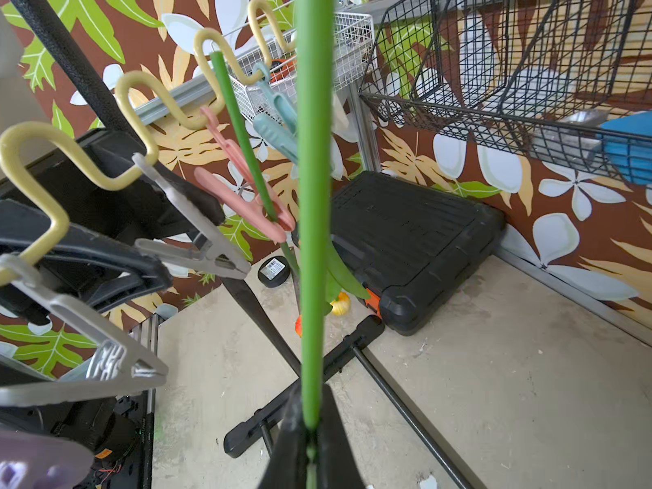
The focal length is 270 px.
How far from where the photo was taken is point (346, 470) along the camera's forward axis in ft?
0.203

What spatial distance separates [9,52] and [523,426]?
1.737 ft

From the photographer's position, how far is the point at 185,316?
0.684 metres

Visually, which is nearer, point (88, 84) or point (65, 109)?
point (88, 84)

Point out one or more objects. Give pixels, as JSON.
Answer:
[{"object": "flowers", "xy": [311, 211]}]

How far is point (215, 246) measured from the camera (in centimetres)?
14.6

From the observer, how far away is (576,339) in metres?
0.403

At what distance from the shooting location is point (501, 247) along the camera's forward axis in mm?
552

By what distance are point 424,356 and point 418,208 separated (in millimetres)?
267

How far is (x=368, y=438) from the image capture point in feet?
1.280

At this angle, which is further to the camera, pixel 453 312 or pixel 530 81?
pixel 453 312

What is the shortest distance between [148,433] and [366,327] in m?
0.442

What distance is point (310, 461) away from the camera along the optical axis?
0.073m

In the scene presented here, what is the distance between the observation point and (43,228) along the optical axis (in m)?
0.107

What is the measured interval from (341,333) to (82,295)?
1.415 feet

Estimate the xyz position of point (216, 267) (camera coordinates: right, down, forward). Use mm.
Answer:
(-62, 12, 150)

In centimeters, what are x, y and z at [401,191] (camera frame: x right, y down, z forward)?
(16.6, -11.1, 62.6)

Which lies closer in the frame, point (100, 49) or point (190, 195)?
point (190, 195)
